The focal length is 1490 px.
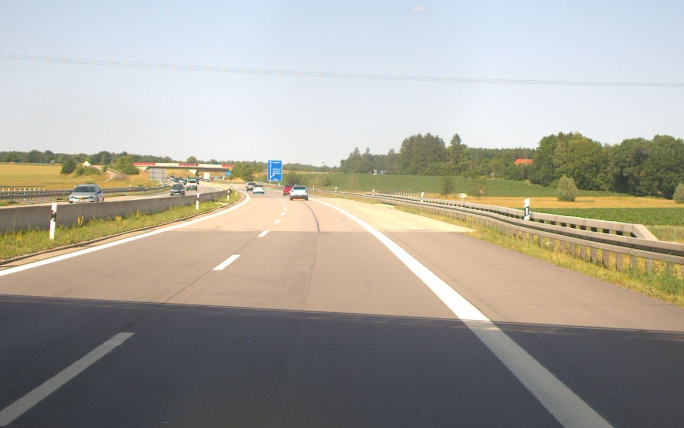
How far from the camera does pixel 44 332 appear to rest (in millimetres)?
15661

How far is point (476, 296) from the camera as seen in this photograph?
21.0 meters

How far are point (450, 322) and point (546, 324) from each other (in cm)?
108

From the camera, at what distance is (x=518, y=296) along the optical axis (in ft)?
68.6

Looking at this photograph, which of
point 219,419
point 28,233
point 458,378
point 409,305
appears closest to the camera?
point 219,419

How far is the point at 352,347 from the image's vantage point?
14.2 metres

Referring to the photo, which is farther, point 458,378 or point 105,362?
point 105,362

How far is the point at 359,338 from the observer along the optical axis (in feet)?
49.3

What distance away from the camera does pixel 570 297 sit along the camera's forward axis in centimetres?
2073

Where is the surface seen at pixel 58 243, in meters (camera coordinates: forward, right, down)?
(36.35, -6.89, 0.71)

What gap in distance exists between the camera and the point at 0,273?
84.4 feet

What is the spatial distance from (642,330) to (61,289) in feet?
30.9

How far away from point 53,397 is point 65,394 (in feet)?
0.58

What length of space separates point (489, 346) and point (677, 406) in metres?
4.05

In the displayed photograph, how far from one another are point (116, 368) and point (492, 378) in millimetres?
3155

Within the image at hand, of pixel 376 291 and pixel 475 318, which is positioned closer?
pixel 475 318

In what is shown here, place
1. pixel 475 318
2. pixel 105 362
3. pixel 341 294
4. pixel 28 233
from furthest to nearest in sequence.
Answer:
pixel 28 233 > pixel 341 294 > pixel 475 318 > pixel 105 362

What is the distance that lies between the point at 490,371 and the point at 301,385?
1.78 metres

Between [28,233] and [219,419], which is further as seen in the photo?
[28,233]

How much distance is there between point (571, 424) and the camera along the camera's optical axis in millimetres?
9645

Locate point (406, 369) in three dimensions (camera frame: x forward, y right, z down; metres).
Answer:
(12.47, 0.54, 1.29)

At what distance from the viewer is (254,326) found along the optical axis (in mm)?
16362

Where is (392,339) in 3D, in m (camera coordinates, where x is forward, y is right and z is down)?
(15.08, 0.51, 1.25)
